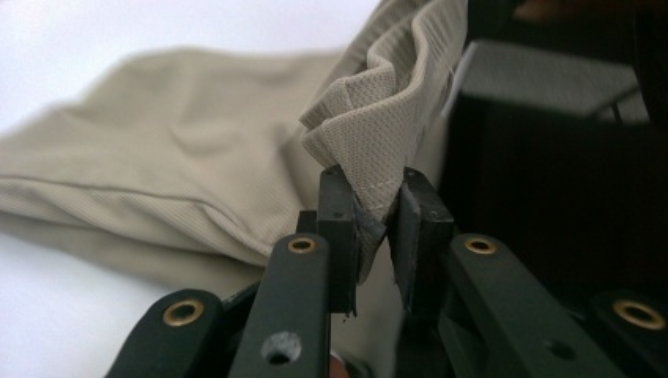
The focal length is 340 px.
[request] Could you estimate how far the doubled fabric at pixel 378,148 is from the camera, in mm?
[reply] Roughly 94 mm from the viewpoint.
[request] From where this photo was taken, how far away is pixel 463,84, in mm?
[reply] Maybe 249 mm.
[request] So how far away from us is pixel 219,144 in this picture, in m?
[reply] Around 0.20 m.
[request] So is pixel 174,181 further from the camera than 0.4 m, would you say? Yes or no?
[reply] no
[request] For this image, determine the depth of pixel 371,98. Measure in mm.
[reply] It's roughly 100 mm from the lens.
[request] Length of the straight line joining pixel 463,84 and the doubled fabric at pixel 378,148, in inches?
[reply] approx 7 in
